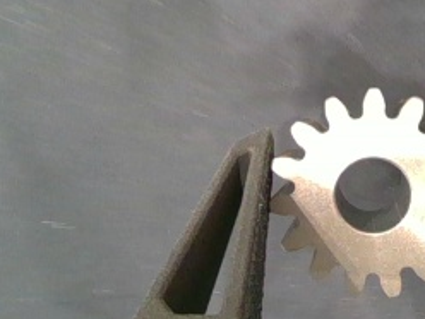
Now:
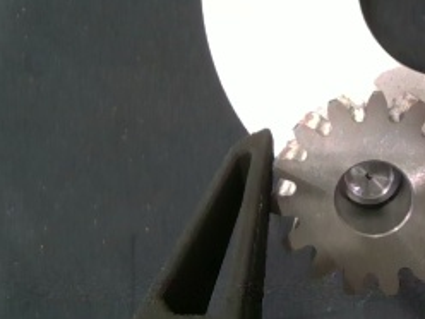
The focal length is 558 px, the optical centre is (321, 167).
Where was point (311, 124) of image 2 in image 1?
moved
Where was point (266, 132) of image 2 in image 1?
on the gripper
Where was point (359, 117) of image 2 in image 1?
moved
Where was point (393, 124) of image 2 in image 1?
moved
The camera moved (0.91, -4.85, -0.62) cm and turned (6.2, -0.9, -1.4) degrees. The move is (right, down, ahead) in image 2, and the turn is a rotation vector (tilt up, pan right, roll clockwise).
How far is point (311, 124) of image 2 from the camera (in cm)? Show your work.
Match in image 1: it moved, so can't triangulate
Depth ≈ 10.9 cm
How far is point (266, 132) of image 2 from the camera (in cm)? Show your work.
Match in image 1: it moves with the camera, so can't triangulate
Depth ≈ 11.8 cm
